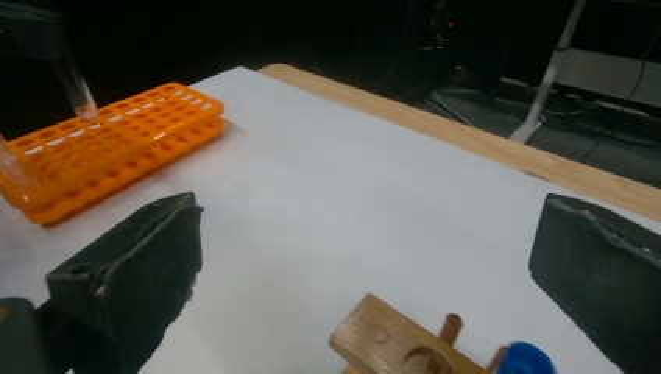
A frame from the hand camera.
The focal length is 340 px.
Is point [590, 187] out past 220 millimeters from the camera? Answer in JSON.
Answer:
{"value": true}
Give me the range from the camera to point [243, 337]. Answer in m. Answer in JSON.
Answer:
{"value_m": 0.256}
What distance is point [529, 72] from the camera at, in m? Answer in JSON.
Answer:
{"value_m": 1.899}
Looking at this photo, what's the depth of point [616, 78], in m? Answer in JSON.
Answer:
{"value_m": 1.361}
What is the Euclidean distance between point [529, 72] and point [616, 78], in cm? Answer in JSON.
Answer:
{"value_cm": 57.8}
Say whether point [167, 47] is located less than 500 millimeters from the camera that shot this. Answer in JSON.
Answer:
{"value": false}
